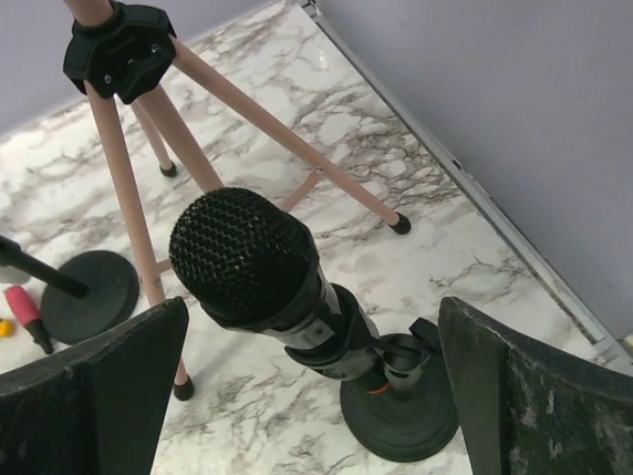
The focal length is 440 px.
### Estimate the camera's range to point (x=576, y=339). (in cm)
39.7 cm

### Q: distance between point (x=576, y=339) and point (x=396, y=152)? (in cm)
27.8 cm

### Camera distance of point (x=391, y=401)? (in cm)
38.6 cm

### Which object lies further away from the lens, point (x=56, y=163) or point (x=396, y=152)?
point (x=56, y=163)

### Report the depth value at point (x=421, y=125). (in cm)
54.2 cm

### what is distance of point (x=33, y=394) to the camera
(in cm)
7.5 cm

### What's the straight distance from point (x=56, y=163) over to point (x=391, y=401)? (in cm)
54.0 cm

